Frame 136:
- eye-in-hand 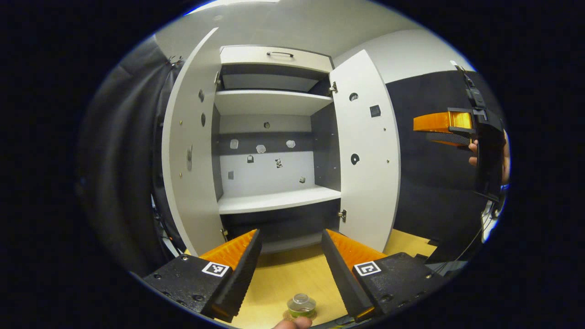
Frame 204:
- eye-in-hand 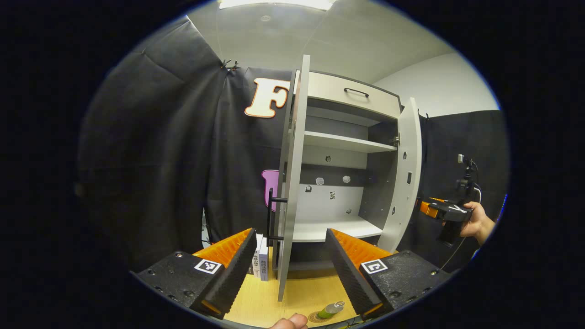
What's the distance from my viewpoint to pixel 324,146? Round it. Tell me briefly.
Pixel 324,146 has a depth from the camera of 73 centimetres.
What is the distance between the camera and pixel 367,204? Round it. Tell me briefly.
The picture puts pixel 367,204 at a depth of 69 centimetres.
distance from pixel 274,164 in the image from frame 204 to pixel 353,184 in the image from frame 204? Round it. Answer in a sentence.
The real-world distance between pixel 274,164 in the image from frame 204 and pixel 353,184 in the image from frame 204 is approximately 46 centimetres.
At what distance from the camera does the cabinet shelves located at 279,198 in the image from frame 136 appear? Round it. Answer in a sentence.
In camera coordinates, the cabinet shelves located at 279,198 in the image from frame 136 has a depth of 55 centimetres.
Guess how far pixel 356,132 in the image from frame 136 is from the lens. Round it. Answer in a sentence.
Relative to the camera, pixel 356,132 in the image from frame 136 sits at a depth of 43 centimetres.
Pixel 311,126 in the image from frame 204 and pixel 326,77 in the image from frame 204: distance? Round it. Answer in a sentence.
As the crow flies, pixel 311,126 in the image from frame 204 to pixel 326,77 in the image from frame 204 is 31 centimetres.
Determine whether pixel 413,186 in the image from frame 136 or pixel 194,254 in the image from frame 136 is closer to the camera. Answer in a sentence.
Comparing pixel 413,186 in the image from frame 136 and pixel 194,254 in the image from frame 136, the smaller distance from the camera belongs to pixel 194,254 in the image from frame 136.
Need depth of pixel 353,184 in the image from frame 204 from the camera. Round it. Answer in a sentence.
Seen from the camera, pixel 353,184 in the image from frame 204 lies at a depth of 76 centimetres.
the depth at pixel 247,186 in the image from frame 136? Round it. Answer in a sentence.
Pixel 247,186 in the image from frame 136 is at a depth of 66 centimetres.
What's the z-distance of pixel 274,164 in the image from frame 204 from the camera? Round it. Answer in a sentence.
The estimated depth of pixel 274,164 in the image from frame 204 from the camera is 79 centimetres.
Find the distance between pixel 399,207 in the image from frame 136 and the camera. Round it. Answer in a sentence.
Along the camera's viewing axis, pixel 399,207 in the image from frame 136 is 83 centimetres out.
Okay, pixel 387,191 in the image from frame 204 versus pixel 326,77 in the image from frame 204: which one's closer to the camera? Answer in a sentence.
In the comparison between pixel 387,191 in the image from frame 204 and pixel 326,77 in the image from frame 204, the closer to the camera is pixel 326,77 in the image from frame 204.
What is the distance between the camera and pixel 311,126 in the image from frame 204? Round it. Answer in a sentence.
The distance between the lens and pixel 311,126 in the image from frame 204 is 73 centimetres.
